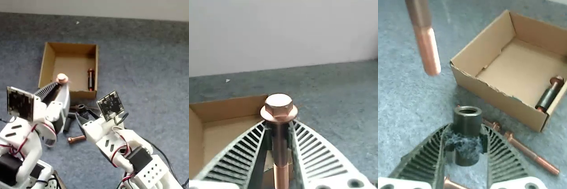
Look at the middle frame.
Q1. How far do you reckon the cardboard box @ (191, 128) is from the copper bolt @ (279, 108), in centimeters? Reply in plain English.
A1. Straight-line distance, the cardboard box @ (191, 128) to the copper bolt @ (279, 108): 25.4 centimeters.

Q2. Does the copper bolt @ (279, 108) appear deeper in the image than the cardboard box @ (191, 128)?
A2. No

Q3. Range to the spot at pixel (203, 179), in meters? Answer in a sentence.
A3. From where the picture was taken, the spot at pixel (203, 179) is about 0.082 meters away.

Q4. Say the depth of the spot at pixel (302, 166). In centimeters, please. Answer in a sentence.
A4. The depth of the spot at pixel (302, 166) is 8.8 centimeters.

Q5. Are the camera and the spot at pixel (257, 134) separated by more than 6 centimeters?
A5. Yes

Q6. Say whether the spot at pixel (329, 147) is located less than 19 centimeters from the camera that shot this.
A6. Yes

